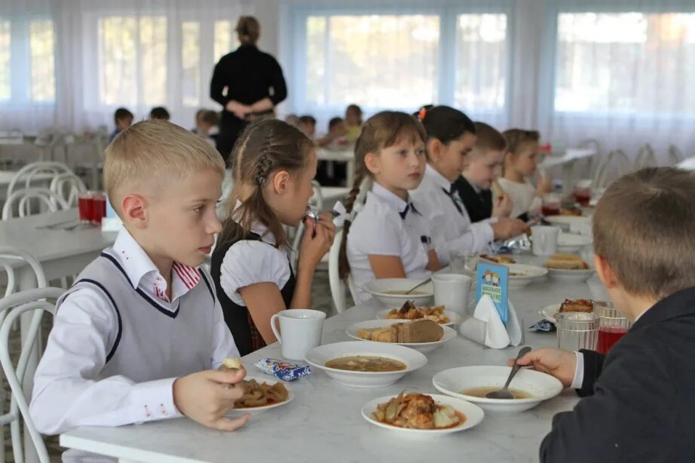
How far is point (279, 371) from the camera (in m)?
1.55
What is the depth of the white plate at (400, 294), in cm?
230.5
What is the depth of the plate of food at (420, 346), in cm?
173.9
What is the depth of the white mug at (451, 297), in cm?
210.7
